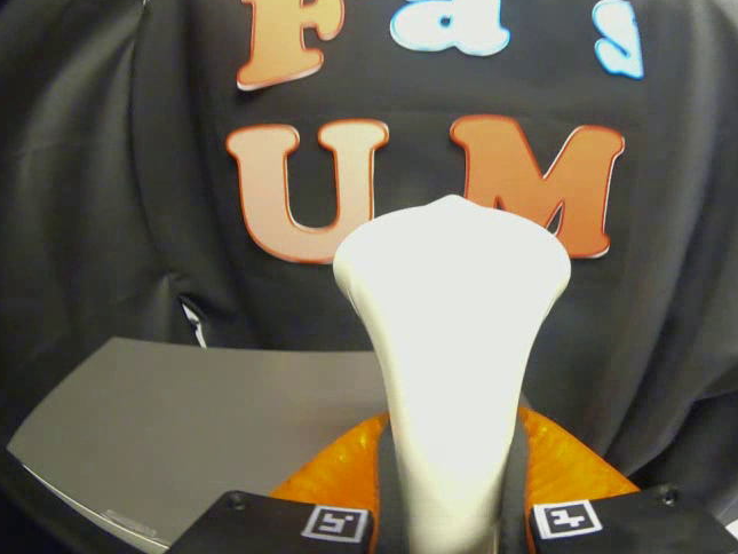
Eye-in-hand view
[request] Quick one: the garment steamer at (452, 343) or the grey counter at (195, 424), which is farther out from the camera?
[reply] grey counter
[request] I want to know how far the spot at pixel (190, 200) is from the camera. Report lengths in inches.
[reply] 31.4
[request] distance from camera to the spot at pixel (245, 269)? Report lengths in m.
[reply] 0.865
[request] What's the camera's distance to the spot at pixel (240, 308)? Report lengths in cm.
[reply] 93.7
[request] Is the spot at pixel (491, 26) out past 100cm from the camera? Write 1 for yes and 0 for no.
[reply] 0
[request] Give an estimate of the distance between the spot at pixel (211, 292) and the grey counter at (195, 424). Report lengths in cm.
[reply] 61.8
